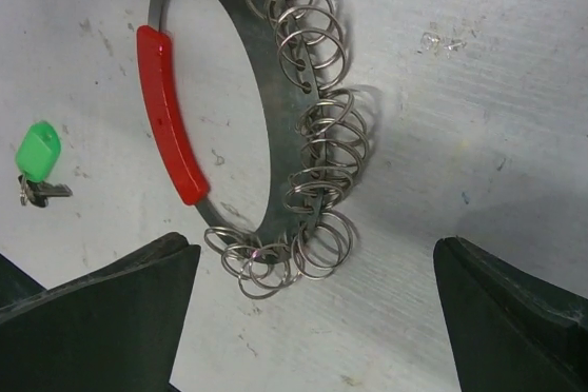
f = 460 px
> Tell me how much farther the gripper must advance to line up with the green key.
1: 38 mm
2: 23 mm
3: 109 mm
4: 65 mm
3
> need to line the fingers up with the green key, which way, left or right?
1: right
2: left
2
